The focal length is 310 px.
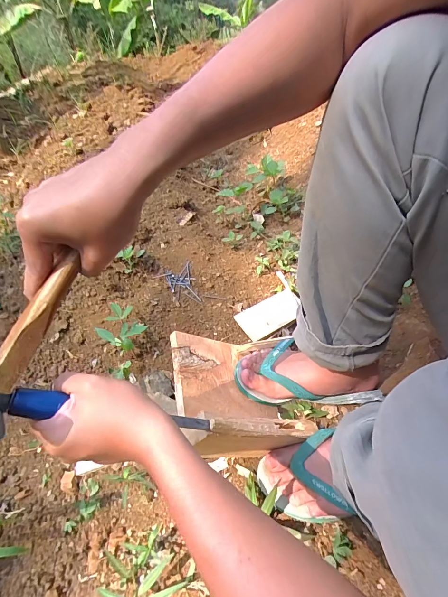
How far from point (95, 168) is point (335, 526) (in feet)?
1.720

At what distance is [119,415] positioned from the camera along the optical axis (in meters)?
0.266

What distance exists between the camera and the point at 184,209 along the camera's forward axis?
87.6 cm

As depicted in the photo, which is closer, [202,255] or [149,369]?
[149,369]

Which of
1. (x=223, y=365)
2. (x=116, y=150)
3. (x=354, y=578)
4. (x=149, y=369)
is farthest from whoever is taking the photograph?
(x=149, y=369)

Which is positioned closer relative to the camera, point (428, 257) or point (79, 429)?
point (79, 429)

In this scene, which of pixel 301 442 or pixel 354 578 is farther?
pixel 301 442

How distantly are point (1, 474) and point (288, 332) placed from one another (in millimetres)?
602

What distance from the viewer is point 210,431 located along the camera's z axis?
0.363 meters

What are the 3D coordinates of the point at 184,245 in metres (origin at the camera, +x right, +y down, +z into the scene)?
(-0.100, -0.132, 0.766)

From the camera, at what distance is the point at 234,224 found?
0.990 m

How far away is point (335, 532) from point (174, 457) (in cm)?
32.7

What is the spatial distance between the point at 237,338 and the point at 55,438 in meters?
0.419

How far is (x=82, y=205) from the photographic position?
22.5cm

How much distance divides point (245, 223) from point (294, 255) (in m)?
0.234

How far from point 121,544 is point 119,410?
1.101 feet

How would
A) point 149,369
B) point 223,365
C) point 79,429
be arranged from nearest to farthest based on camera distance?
point 79,429, point 223,365, point 149,369

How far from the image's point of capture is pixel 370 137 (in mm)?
262

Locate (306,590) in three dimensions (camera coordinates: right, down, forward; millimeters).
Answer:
(48, 170, 179)

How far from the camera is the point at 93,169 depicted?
234 mm

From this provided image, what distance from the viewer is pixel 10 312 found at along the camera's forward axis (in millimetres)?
671

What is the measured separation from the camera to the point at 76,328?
663 millimetres

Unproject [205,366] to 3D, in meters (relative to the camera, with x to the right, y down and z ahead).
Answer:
(-0.032, 0.116, 0.523)
